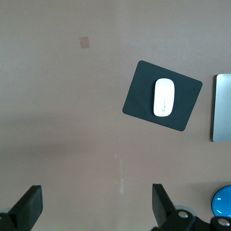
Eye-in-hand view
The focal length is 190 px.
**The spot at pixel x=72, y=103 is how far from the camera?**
55.0 cm

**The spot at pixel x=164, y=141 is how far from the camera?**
59.5 cm

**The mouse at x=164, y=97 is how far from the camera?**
55.5 cm

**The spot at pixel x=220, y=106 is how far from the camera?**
58.2 cm

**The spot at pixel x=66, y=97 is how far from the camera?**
54.6 cm

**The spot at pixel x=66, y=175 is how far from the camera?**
58.8 cm

